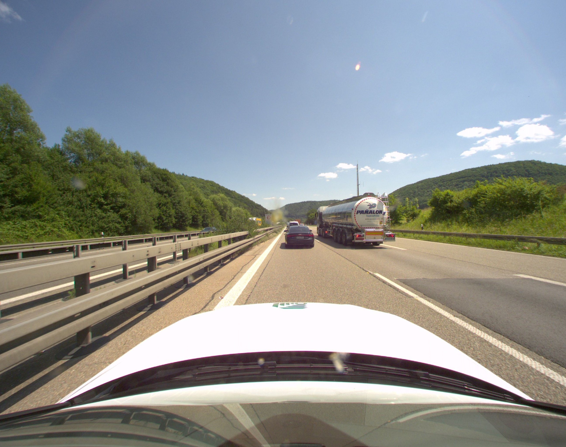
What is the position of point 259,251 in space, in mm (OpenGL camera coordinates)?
(-1565, -1638, -11861)

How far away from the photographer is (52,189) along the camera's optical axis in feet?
76.1

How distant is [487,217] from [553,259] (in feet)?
35.4

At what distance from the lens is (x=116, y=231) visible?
28.4 meters

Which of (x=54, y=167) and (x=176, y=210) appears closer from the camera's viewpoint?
(x=54, y=167)

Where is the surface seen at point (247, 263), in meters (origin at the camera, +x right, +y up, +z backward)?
(-1.52, -1.61, -8.25)

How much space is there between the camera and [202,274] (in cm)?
642

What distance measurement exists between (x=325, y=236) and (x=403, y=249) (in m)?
10.1

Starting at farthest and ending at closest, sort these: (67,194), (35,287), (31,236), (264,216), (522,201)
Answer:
(264,216)
(67,194)
(31,236)
(522,201)
(35,287)

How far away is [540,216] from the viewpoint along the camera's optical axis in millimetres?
13971

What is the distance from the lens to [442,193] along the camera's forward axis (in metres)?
25.2

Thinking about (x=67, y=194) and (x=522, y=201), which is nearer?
(x=522, y=201)

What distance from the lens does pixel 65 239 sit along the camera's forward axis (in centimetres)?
2210

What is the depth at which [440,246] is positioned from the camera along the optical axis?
526 inches

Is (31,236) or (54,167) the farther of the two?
(54,167)

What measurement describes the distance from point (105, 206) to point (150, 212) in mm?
7763

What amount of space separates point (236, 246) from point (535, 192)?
20977 millimetres

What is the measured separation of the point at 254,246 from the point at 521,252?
46.2 ft

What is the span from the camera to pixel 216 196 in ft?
261

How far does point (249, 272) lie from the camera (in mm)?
6781

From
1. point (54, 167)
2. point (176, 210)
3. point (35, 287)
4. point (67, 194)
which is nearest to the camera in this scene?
point (35, 287)

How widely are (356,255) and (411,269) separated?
325cm

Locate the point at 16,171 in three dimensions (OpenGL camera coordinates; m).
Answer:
(-25.62, 4.71, -20.05)
